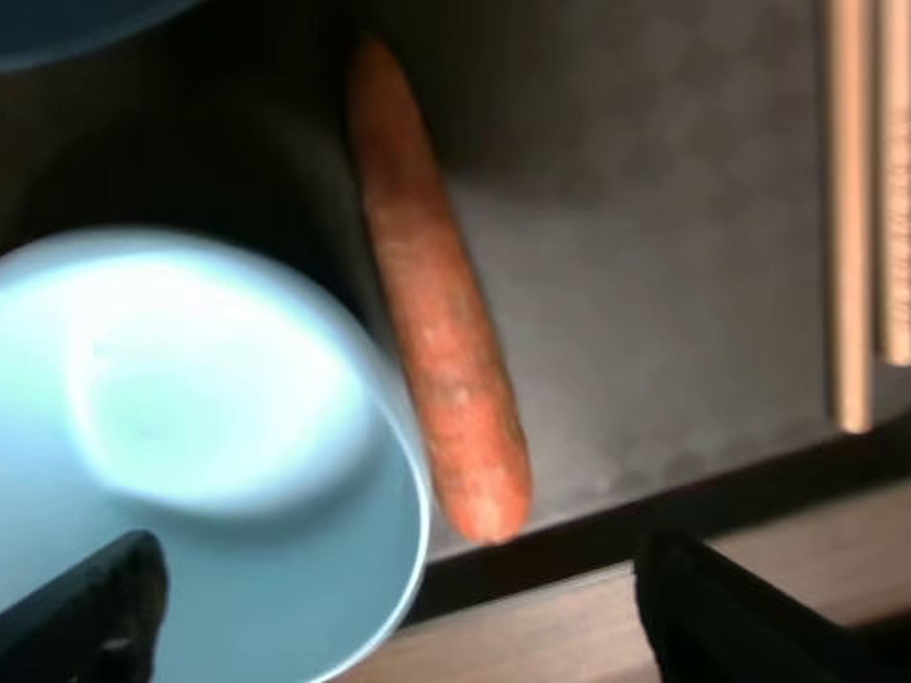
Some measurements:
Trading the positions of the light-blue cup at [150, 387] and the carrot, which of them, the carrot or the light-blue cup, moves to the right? The light-blue cup.
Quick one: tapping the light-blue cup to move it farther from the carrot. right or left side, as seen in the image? Right.
